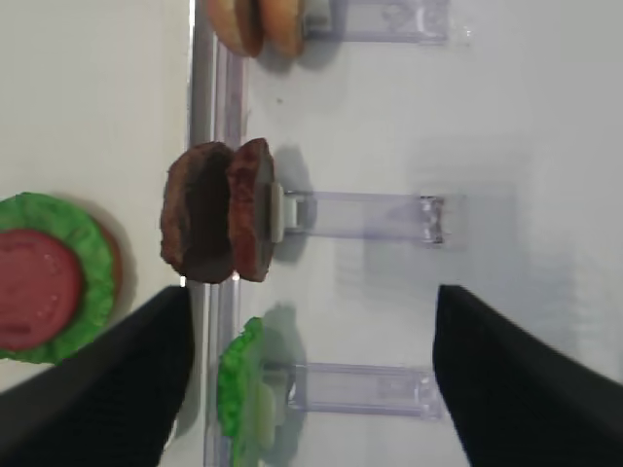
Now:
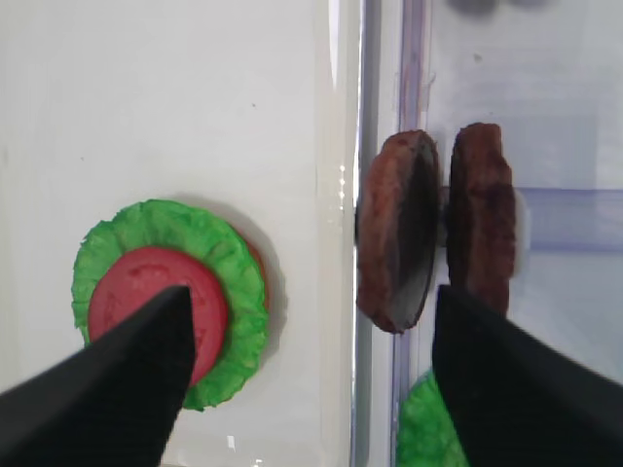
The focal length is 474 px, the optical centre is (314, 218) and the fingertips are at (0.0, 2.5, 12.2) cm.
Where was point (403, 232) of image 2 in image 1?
[193, 206]
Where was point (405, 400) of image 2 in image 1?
[224, 353]
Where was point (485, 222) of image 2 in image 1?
[235, 192]
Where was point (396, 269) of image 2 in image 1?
[187, 229]
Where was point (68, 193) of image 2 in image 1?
out of view
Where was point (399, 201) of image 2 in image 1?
[187, 182]
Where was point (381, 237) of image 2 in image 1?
[171, 204]
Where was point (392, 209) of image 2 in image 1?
[181, 186]
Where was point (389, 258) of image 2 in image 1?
[179, 220]
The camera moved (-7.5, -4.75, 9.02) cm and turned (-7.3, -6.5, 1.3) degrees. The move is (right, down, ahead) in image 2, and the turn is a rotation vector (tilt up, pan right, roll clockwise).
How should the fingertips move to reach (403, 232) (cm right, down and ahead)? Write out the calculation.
Match in image 1: (193, 206)
Lens distortion: small
Without the rotation = (193, 206) rotated by (7.3, 6.5, -1.3) degrees = (247, 148)
Disparity in x = 247 - 403 = -156 px
Pixels from centre = 247 - 314 = -67 px
Depth = (focal length * move right - pixels from centre * move ahead) / disparity = (474 * (-7.5) - (-67) * 9.02) / (-156) = (-3555 - (-604.34)) / (-156) = -2950.66 / (-156) = 18.9 cm
Right of the camera = (x - centre x) * depth / focal length = (403 - 314) * 18.9 / 474 = 3.5 cm
Down from the camera = (y - centre y) * depth / focal length = (232 - 218) * 18.9 / 474 = 0.6 cm
Offset = (right, down, depth) - fingertips = (3.5, 0.6, 18.9) - (0.0, 2.5, 12.2) = (3.5, -1.9, 6.7) cm
Is that point where the fingertips would close? no
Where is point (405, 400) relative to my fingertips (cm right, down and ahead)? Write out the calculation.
Match in image 1: (224, 353)
Lens distortion: small
Without the rotation = (224, 353) rotated by (7.3, 6.5, -1.3) degrees = (283, 289)
Disparity in x = 283 - 405 = -122 px
Pixels from centre = 283 - 314 = -31 px
Depth = (focal length * move right - pixels from centre * move ahead) / disparity = (474 * (-7.5) - (-31) * 9.02) / (-122) = (-3555 - (-279.62)) / (-122) = -3275.38 / (-122) = 26.8 cm
Right of the camera = (x - centre x) * depth / focal length = (405 - 314) * 26.8 / 474 = 5.1 cm
Down from the camera = (y - centre y) * depth / focal length = (400 - 218) * 26.8 / 474 = 10.3 cm
Offset = (right, down, depth) - fingertips = (5.1, 10.3, 26.8) - (0.0, 2.5, 12.2) = (5.1, 7.8, 14.6) cm
Is that point where the fingertips would close? no
